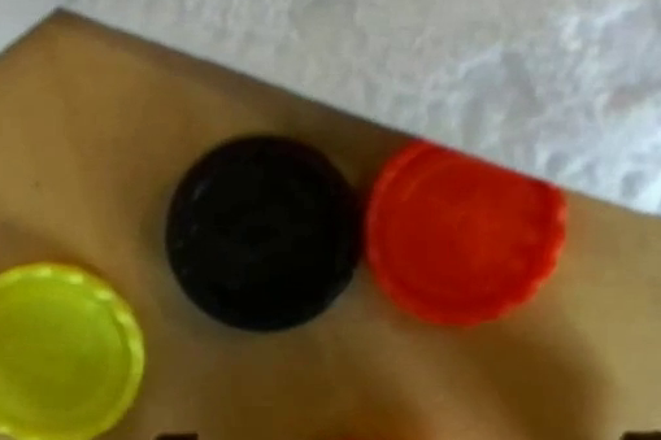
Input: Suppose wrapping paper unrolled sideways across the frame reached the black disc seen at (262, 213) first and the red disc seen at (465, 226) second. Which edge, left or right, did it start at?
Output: left
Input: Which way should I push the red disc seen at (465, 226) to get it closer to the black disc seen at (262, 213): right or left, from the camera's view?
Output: left
